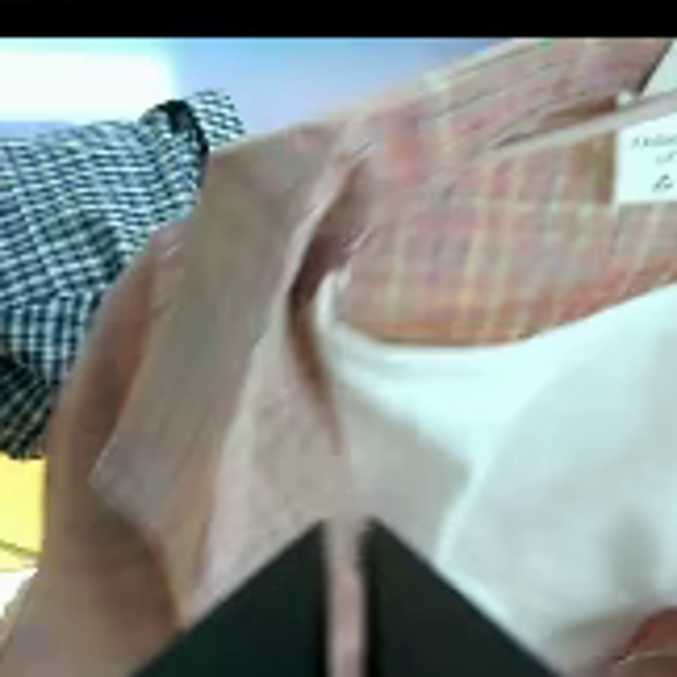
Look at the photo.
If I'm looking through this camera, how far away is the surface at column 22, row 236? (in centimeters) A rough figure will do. 61 cm
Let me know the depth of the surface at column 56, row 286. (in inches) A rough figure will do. 23 in
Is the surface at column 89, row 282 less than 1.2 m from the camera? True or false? True
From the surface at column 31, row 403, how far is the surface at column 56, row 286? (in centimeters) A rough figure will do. 7 cm
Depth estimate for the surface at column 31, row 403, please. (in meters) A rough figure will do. 0.60 m
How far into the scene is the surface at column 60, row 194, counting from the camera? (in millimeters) 624 mm
